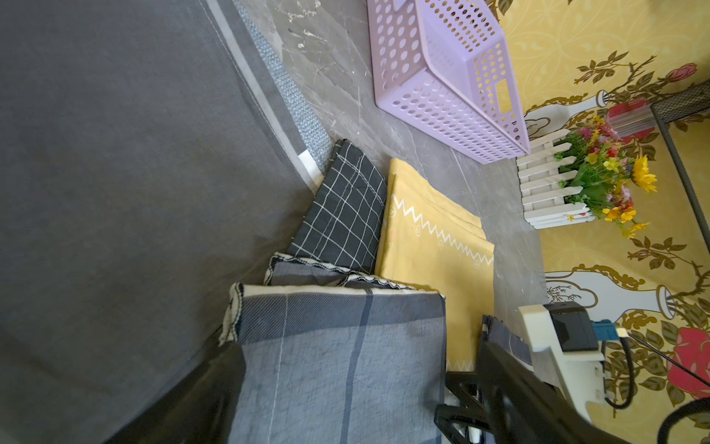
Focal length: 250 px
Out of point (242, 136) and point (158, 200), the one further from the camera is point (242, 136).
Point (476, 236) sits 37.3 centimetres from the camera.
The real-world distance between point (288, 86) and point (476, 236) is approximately 31.9 centimetres.
